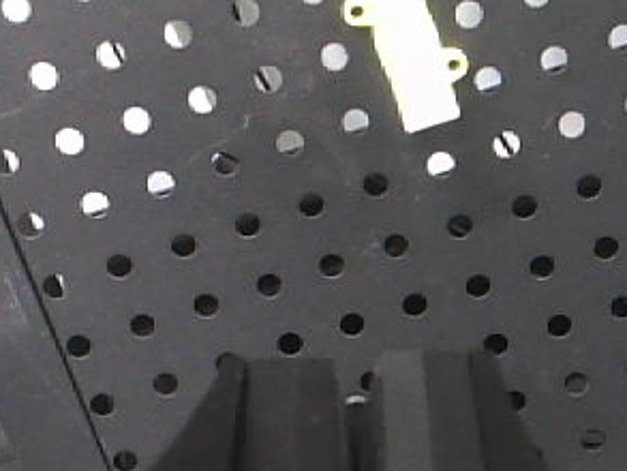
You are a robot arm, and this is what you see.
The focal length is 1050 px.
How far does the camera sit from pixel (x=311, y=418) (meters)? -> 0.101
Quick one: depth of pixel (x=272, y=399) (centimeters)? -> 10.5
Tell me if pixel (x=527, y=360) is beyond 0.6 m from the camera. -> no
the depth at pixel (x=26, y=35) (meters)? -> 0.225
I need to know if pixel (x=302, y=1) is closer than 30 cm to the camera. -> yes
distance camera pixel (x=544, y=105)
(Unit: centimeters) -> 23.1
